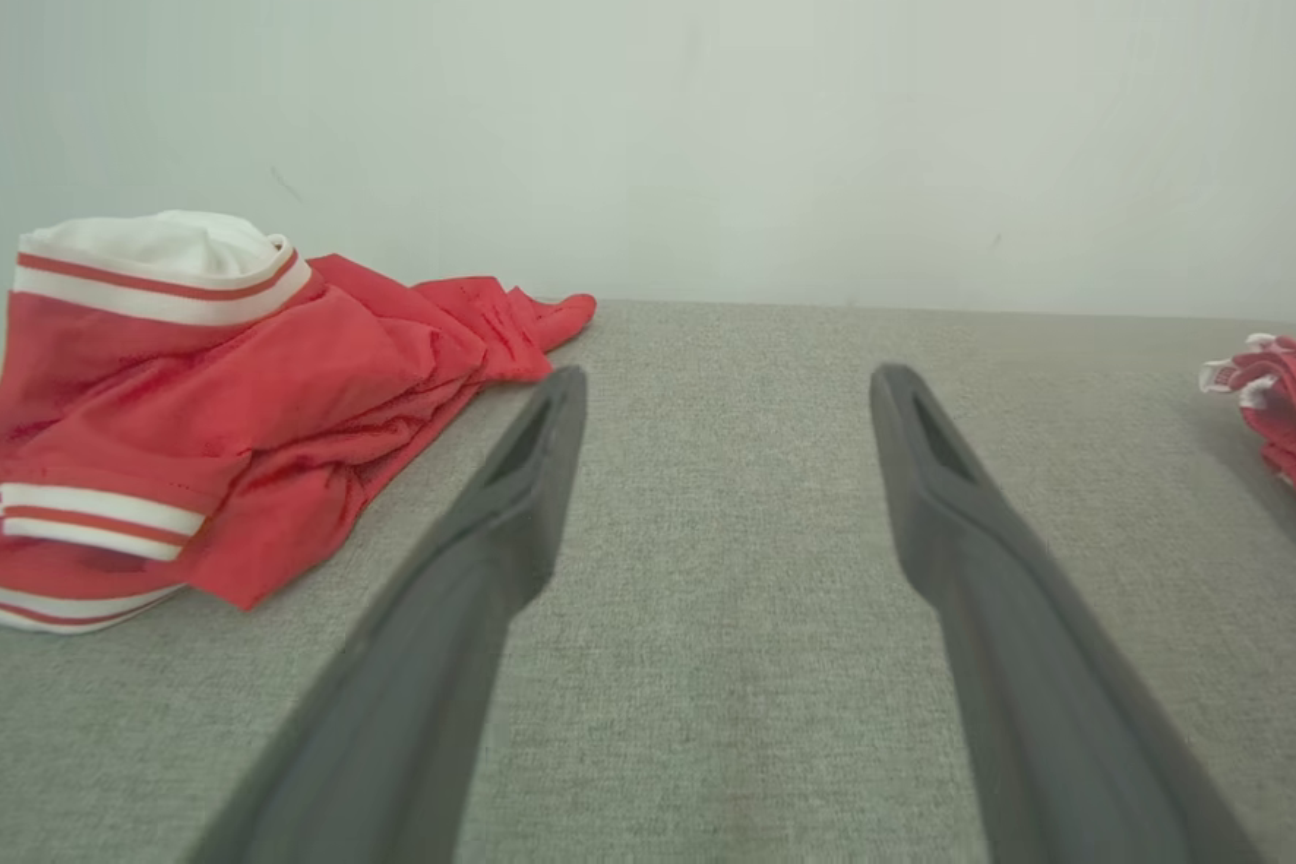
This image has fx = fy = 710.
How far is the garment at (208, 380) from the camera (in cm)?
21.2
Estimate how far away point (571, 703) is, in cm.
19.7
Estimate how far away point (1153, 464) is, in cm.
29.8
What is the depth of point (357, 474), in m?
0.266
